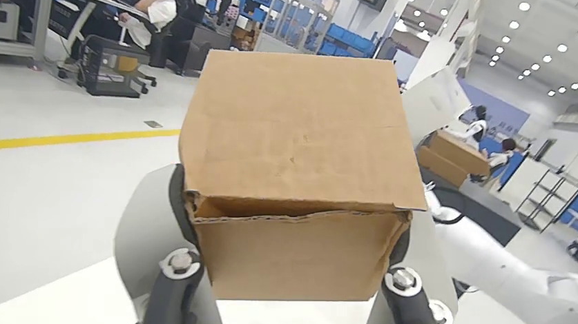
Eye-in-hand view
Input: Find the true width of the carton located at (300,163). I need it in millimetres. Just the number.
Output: 73
